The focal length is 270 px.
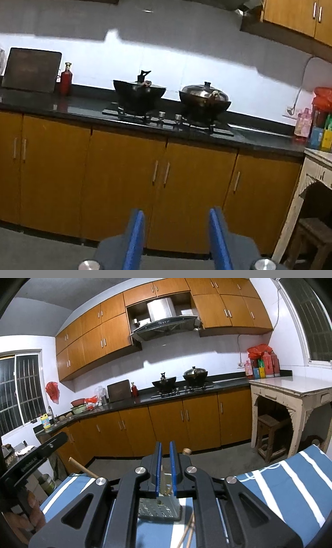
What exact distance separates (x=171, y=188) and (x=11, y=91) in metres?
1.239

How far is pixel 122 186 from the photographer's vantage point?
139.5 centimetres

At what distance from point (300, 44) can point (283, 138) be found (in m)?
0.707

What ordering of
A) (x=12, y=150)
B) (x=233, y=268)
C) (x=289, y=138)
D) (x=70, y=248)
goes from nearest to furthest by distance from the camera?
(x=233, y=268)
(x=12, y=150)
(x=70, y=248)
(x=289, y=138)

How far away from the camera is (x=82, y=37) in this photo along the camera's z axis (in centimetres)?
176.8

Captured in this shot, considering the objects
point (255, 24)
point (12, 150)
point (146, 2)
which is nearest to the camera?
point (12, 150)

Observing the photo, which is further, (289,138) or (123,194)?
(289,138)

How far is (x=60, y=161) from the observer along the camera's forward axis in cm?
133.9

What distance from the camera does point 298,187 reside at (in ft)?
4.568

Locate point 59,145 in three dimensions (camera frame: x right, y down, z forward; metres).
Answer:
(-0.547, 0.051, 1.323)

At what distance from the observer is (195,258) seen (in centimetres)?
154.9

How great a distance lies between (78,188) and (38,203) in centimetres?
27.6

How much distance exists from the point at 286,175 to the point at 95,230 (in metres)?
1.132

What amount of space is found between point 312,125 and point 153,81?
1.248 meters

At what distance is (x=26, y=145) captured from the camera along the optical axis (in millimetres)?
1306

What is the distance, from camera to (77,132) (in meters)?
1.319

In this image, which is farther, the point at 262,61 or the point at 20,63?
the point at 262,61

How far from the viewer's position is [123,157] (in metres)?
1.363

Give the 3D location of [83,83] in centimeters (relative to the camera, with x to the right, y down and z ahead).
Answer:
(-57.4, -36.0, 182.2)

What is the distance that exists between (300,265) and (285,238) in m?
0.243

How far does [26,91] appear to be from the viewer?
171.5 centimetres

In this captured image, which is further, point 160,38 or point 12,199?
point 160,38

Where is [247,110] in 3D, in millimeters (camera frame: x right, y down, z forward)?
(599, -182, 1946)
